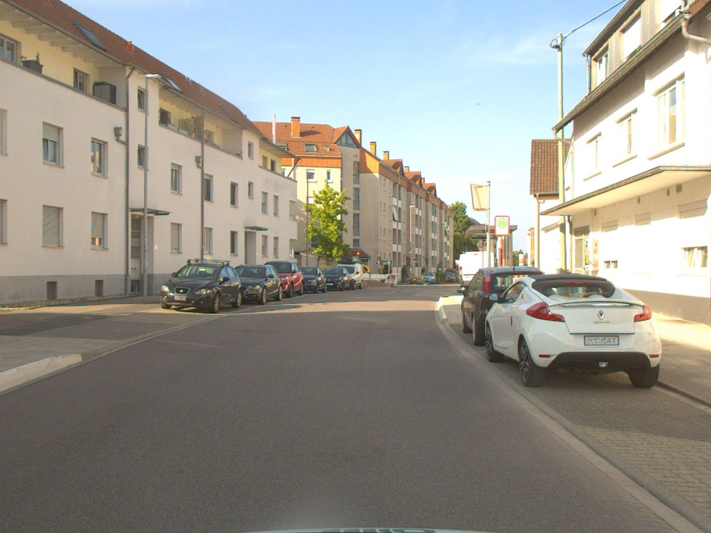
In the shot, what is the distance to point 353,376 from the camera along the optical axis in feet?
32.4

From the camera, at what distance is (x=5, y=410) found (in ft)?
24.4

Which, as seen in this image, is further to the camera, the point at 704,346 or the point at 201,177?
the point at 201,177

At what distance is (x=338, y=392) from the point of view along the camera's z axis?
28.2ft

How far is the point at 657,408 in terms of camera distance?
789 centimetres

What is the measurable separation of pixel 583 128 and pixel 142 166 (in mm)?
18635

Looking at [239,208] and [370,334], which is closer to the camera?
[370,334]

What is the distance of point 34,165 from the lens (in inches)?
948

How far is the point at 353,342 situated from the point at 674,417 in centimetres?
738

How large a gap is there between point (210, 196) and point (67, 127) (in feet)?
43.9

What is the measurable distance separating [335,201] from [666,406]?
64.5 metres

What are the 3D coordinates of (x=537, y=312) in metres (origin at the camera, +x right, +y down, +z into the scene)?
(2.29, 0.54, 9.09)

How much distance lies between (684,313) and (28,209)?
20082 mm

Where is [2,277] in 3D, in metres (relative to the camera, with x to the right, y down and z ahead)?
(-11.21, 0.33, 22.59)

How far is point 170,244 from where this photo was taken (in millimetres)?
34214

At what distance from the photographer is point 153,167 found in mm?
32411

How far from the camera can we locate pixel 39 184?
2432 centimetres

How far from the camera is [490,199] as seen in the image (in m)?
20.0

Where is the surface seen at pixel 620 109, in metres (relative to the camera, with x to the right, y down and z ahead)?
(8.17, -4.62, 22.25)

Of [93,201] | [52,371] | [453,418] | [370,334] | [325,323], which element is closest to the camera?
[453,418]

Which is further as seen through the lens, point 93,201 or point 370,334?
point 93,201

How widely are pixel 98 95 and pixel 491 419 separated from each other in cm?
2684

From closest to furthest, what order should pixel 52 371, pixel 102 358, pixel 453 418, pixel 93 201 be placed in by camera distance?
pixel 453 418 → pixel 52 371 → pixel 102 358 → pixel 93 201
